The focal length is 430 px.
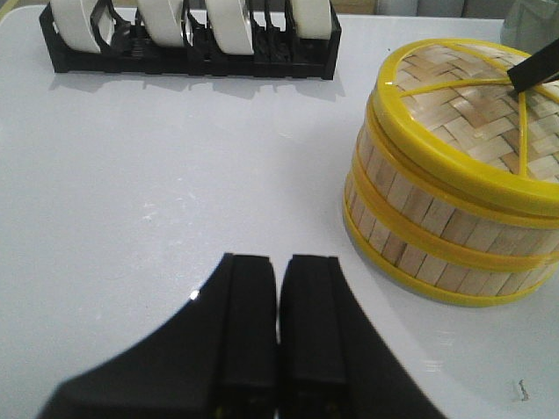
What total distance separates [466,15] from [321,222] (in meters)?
0.796

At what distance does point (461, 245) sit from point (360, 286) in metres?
0.102

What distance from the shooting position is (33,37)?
668mm

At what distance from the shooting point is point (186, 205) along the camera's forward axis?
0.456 metres

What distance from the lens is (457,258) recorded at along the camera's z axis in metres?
0.356

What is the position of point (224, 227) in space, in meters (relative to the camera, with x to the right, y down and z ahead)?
(-0.056, 0.018, 0.441)

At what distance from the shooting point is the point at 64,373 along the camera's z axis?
0.334 metres

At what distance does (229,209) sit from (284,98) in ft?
0.746

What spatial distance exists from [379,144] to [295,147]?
193mm

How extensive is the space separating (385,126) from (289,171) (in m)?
0.176

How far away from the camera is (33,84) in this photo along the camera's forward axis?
1.920ft

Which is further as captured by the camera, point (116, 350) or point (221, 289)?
point (116, 350)

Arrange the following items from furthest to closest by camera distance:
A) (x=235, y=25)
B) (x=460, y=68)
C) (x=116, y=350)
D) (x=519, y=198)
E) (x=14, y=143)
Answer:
(x=235, y=25) → (x=14, y=143) → (x=460, y=68) → (x=116, y=350) → (x=519, y=198)

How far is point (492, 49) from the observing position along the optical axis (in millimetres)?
418

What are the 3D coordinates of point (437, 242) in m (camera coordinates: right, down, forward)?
(0.129, 0.027, 0.355)

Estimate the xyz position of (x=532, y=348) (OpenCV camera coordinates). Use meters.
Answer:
(0.216, 0.118, 0.377)

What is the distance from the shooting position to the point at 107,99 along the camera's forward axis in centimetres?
57.4

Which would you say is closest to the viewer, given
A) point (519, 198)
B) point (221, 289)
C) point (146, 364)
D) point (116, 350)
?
point (146, 364)

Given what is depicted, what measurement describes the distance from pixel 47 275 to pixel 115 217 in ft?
0.266

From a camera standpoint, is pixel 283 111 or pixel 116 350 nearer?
pixel 116 350

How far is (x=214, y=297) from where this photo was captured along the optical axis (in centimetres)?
9.3

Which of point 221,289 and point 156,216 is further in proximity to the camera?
point 156,216

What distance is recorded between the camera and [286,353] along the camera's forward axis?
84 mm
